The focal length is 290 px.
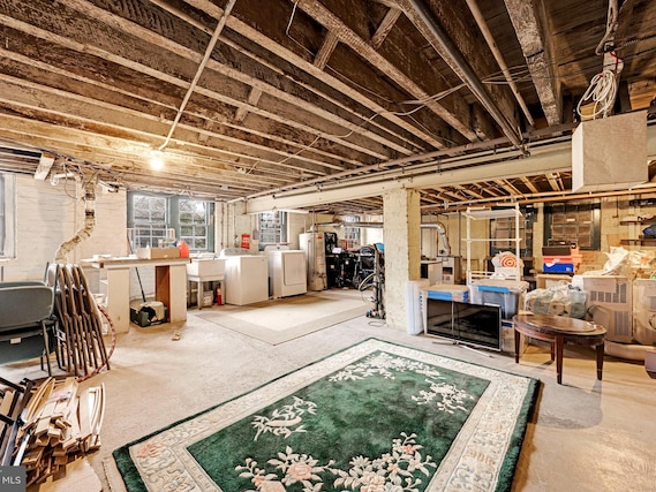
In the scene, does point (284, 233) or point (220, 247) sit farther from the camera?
point (284, 233)

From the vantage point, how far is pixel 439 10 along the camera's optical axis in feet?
4.98

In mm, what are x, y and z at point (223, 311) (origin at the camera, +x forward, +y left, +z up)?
(5631, 2091, -1298)

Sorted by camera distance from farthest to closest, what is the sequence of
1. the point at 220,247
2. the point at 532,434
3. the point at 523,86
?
the point at 220,247 > the point at 523,86 > the point at 532,434

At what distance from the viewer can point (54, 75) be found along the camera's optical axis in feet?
6.66

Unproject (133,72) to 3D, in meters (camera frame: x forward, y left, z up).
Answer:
(2.14, 1.50, 1.33)

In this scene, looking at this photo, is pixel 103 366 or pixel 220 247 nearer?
pixel 103 366

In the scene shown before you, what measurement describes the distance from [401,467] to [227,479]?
99 cm

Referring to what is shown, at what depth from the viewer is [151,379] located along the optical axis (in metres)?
2.74

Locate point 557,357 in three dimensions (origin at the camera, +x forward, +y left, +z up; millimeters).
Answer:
(2691, -2039, -999)

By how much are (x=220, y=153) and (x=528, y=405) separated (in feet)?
13.3

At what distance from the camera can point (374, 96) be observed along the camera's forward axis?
2.30 metres

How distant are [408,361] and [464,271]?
20.2 ft

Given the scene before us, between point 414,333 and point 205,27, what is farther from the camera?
point 414,333

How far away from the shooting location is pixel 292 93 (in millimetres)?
2211

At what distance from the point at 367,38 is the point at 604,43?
4.15 feet

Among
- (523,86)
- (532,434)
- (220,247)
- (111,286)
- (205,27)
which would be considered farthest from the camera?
(220,247)

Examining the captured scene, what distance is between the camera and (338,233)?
9.81 m

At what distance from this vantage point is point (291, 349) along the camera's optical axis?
356 cm

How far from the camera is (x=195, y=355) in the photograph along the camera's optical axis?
3.36 meters

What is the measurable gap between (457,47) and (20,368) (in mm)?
4928

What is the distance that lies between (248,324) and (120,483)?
3170mm

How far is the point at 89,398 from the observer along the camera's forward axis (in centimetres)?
230
